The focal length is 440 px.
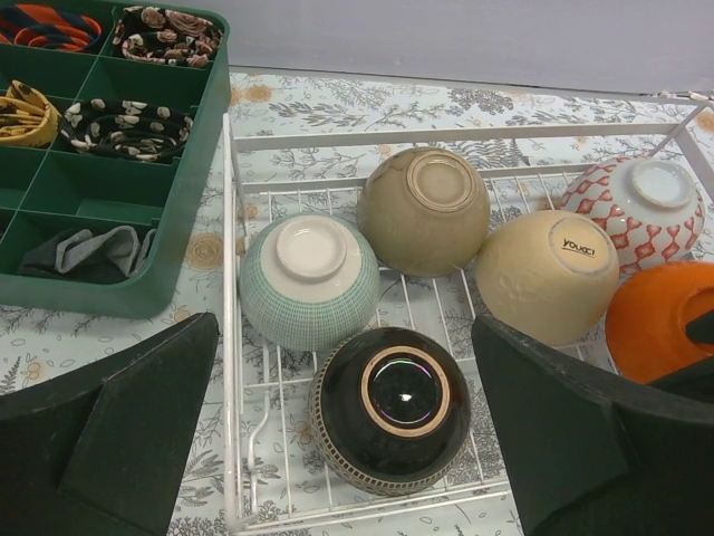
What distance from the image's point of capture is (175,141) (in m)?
0.398

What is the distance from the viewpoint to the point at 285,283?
0.297 metres

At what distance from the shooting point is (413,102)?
1.703 ft

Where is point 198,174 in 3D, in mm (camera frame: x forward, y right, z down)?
(391, -135, -87)

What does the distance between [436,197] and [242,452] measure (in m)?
0.241

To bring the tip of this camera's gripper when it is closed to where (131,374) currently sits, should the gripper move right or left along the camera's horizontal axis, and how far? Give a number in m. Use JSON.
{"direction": "left", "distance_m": 0.045}

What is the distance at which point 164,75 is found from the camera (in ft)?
1.372

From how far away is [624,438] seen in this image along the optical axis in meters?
0.069

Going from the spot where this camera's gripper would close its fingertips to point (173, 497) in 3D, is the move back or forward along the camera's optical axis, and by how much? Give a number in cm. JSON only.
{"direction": "back", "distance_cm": 3.3}

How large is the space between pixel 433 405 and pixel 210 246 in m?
0.255

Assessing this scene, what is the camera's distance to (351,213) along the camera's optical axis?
1.435 ft

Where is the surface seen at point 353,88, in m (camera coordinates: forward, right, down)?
(0.519, 0.006, -0.218)

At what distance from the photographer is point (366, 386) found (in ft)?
0.842

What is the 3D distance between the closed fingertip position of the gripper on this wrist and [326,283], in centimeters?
15.1

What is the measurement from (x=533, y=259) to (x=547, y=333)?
58mm

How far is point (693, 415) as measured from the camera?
6.6 centimetres

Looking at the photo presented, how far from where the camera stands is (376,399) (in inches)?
9.95

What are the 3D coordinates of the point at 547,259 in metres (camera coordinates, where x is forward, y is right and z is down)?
(0.311, 0.142, -0.009)

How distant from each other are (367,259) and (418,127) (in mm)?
246

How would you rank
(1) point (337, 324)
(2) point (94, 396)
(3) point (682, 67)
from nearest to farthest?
(2) point (94, 396)
(1) point (337, 324)
(3) point (682, 67)

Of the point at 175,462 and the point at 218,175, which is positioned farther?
the point at 218,175

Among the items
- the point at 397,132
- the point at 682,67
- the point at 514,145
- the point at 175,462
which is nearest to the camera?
the point at 175,462

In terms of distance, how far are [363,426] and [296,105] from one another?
37.8 centimetres

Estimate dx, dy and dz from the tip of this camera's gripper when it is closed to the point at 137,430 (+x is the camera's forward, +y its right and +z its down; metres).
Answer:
(-0.054, -0.045, 0.017)

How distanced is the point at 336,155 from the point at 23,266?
0.977 feet

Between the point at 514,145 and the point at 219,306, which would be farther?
the point at 514,145
